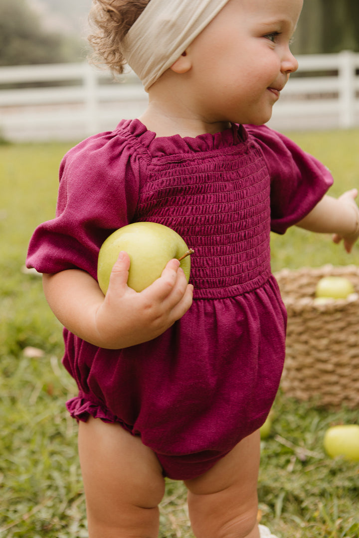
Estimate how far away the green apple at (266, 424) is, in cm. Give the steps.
Edge pixels: (271, 412), (262, 440)
True size ≈ 11.1 cm
Size in the image = sqrt((271 - 262)^2 + (440 - 412)^2) = 29 px
Focal length ≈ 610 px
Distance = focal length * true size / size in the image = 610 * 11.1 / 29 = 233.5 cm
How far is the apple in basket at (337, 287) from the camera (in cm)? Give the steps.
Edge pixels: (316, 286), (354, 289)
True size ≈ 16.0 cm
Size in the image = sqrt((354 - 316)^2 + (289 - 286)^2) = 38 px
Distance = focal length * true size / size in the image = 610 * 16.0 / 38 = 256.8 cm
